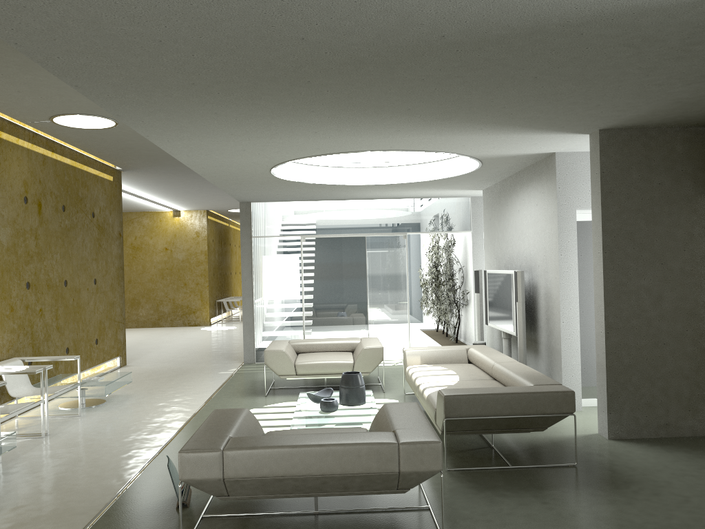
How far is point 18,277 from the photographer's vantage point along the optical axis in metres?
6.93

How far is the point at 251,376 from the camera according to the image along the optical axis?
8.95 metres

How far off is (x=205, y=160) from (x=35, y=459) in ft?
10.4

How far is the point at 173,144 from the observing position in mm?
5443

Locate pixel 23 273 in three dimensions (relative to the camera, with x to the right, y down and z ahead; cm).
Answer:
(-380, 10, 704)

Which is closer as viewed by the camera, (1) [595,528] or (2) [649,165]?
(1) [595,528]

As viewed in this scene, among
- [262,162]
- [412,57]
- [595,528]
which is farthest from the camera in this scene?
[262,162]

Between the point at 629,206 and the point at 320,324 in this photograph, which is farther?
the point at 320,324

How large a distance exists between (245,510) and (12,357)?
417 cm

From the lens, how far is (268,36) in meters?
2.99

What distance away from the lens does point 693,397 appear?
17.5 ft

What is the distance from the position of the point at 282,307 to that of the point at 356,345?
2370 mm

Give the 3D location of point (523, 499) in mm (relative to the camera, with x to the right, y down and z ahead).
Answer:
(1127, 1548, 4020)

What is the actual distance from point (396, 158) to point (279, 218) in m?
2.91

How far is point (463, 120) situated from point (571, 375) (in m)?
3.07

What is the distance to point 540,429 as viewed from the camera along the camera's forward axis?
4814mm

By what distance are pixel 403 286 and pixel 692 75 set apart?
675 cm

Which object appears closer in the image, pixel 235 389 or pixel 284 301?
pixel 235 389

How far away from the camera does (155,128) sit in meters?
4.82

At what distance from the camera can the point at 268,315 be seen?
1024 centimetres

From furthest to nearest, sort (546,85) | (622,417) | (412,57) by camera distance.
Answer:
(622,417) > (546,85) > (412,57)

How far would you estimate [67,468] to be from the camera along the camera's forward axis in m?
4.93

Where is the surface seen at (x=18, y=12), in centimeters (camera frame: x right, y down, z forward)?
(-144, -109, 263)
